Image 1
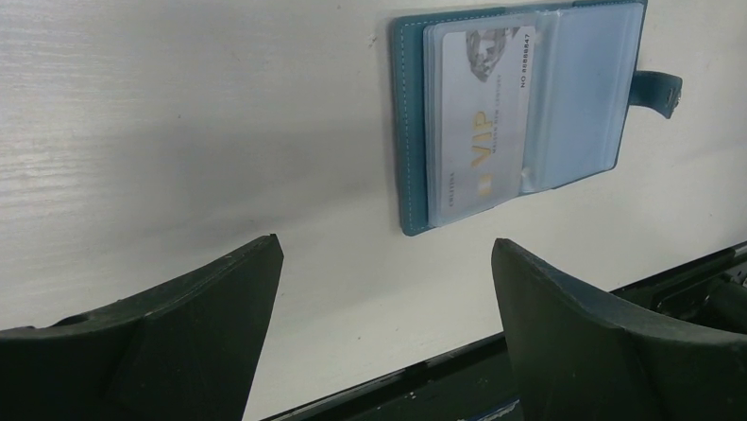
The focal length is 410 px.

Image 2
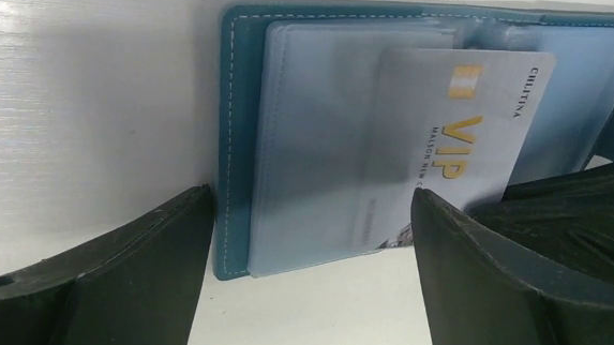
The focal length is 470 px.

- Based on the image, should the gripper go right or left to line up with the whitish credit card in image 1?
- Right
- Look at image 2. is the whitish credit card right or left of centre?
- Right
